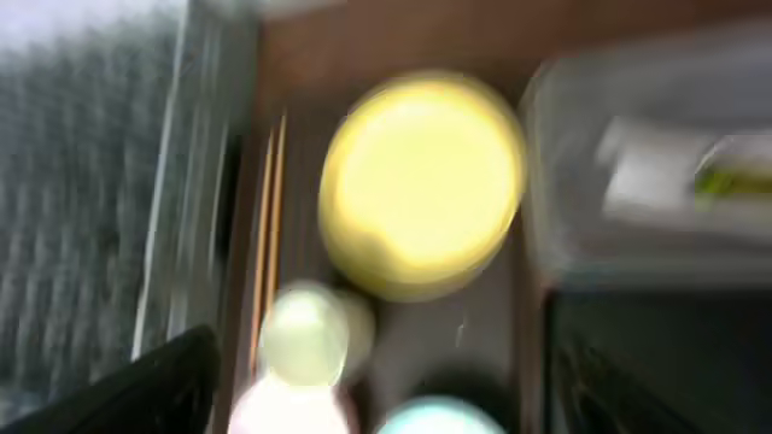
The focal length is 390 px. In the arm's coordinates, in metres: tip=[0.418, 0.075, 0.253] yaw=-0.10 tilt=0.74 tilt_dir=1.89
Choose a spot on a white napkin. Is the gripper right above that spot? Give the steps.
White napkin: pixel (645, 170)
Going straight down, the gripper lands at: (490, 325)
Offset right in the image ~ 0.121 m
Offset up in the image ~ 0.115 m
Image right, in the arm's axes = (cos(yaw), sin(yaw)) = (cos(-0.10), sin(-0.10)) = (0.995, -0.100)
Image up, in the arm's axes = (-sin(yaw), cos(yaw)) = (0.100, 0.995)
Move = offset right * image right + offset up * image up = 0.121 * (0.995, -0.100) + 0.115 * (0.100, 0.995) = (0.132, 0.102) m
Goal = tip + move = (0.418, 0.075) + (0.132, 0.102) = (0.550, 0.177) m
Distance to move = sqrt(0.132**2 + 0.102**2) = 0.167 m
Lined up (within 0.02 m)? 0.167 >= 0.02, so no
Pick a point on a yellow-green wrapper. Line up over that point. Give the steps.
Yellow-green wrapper: pixel (730, 181)
Going straight down, the gripper lands at: (490, 325)
Offset right in the image ~ 0.170 m
Offset up in the image ~ 0.100 m
Image right, in the arm's axes = (cos(yaw), sin(yaw)) = (cos(-0.10), sin(-0.10)) = (0.995, -0.100)
Image up, in the arm's axes = (-sin(yaw), cos(yaw)) = (0.100, 0.995)
Move = offset right * image right + offset up * image up = 0.170 * (0.995, -0.100) + 0.100 * (0.100, 0.995) = (0.179, 0.083) m
Goal = tip + move = (0.418, 0.075) + (0.179, 0.083) = (0.597, 0.158) m
Distance to move = sqrt(0.179**2 + 0.083**2) = 0.197 m
Already lined up (within 0.02 m)? 0.197 >= 0.02, so no
